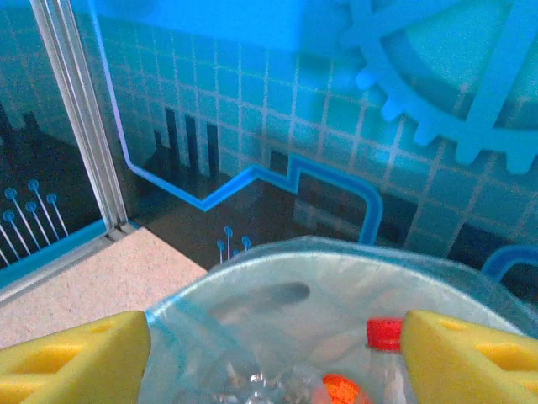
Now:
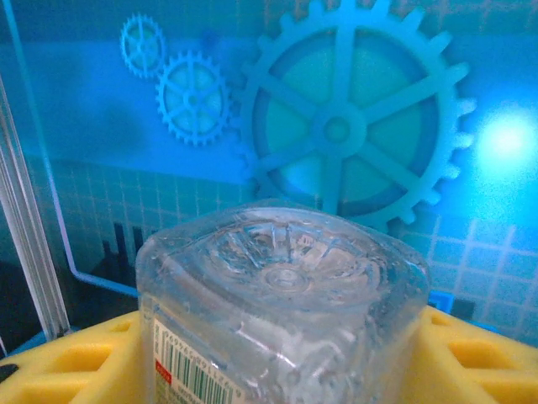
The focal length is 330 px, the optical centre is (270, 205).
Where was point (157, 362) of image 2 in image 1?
moved
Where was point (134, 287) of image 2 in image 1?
[186, 192]
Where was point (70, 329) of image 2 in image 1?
[128, 223]
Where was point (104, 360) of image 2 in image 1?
on the gripper
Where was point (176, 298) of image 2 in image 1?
moved
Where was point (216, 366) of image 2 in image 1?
out of view
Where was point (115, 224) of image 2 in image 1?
[167, 110]
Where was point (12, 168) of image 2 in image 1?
[61, 28]
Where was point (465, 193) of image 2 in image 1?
out of view
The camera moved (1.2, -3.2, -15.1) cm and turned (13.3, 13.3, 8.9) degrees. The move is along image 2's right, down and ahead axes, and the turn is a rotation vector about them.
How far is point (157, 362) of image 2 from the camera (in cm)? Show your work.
Same point in image 1: it moved, so can't triangulate
Depth: about 7.7 cm
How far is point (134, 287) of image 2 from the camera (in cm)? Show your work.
Same point in image 1: (186, 192)
Lens distortion: small
Without the rotation = (186, 192) rotated by (-13.3, -13.3, -8.9) degrees = (100, 293)
Disparity in x = 100 - 134 = -34 px
Pixels from centre = 100 - 270 = -170 px
Depth = (focal length * move right - pixels from centre * move ahead) / disparity = (330 * 1.2 - (-170) * (-15.1)) / (-34) = (396 - 2567) / (-34) = -2171 / (-34) = 63.9 cm
